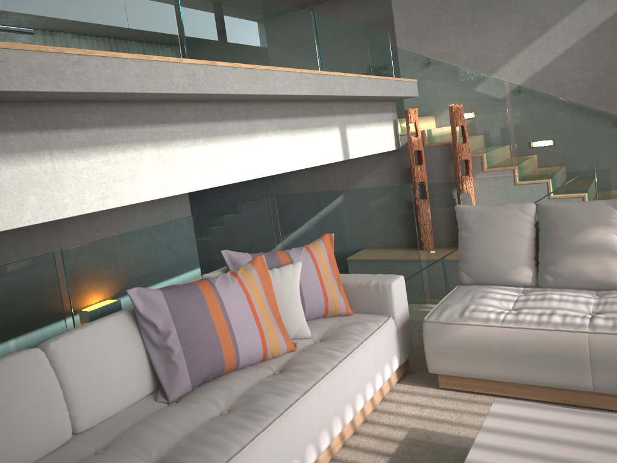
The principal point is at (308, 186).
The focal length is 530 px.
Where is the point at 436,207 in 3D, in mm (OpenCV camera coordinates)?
(993, 157, 4129)

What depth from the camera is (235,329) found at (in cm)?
243

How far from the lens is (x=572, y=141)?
5.48 metres

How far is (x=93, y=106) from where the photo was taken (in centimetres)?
281

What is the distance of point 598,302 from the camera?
2736 millimetres

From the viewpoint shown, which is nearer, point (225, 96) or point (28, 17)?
point (28, 17)

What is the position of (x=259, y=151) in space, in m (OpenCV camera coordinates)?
(-0.37, -0.27, 4.01)

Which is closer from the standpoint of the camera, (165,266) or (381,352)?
(381,352)

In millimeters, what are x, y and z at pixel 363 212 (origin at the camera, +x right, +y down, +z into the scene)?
(458, 216, 4471)

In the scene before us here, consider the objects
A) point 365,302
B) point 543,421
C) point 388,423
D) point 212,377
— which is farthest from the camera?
point 365,302

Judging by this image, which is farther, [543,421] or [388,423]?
[388,423]

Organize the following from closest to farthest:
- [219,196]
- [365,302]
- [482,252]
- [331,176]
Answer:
[365,302] → [482,252] → [331,176] → [219,196]

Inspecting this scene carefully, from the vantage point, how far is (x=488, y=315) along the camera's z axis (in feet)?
8.93

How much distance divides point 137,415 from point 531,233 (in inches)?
92.2

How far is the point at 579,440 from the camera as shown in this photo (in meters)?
1.85

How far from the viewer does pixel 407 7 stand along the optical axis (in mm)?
7532

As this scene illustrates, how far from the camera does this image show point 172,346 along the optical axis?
91.8 inches

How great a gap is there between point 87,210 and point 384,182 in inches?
171

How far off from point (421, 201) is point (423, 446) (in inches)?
83.7

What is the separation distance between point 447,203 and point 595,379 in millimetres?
1845

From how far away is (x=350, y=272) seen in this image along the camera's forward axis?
15.1 ft

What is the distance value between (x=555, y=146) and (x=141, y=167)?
4.36 meters

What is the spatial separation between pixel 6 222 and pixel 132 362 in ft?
2.77
